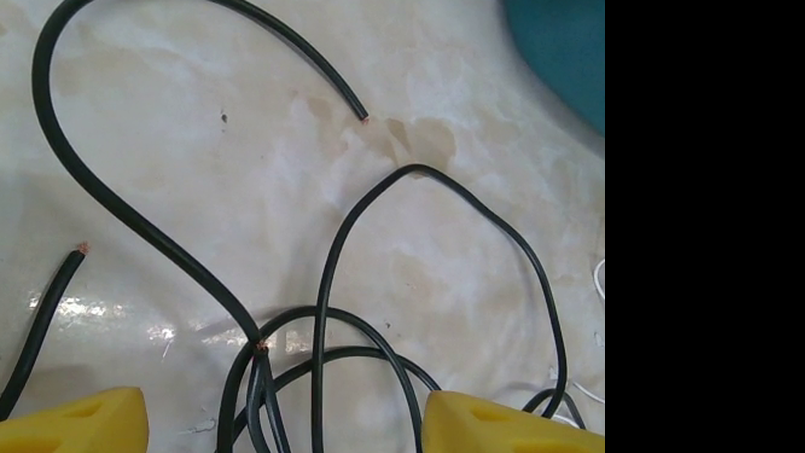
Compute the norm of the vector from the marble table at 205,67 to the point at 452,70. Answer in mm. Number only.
116

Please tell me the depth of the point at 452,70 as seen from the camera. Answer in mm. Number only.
204

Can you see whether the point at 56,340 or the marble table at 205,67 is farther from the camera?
marble table at 205,67

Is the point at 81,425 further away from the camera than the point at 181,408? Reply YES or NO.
NO.

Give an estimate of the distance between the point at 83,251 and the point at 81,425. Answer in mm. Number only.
47

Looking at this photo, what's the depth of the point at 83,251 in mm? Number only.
108

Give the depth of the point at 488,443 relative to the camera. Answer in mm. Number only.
70

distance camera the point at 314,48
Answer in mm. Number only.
159

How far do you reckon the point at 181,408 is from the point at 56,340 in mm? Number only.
36

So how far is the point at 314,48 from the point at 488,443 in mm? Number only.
129

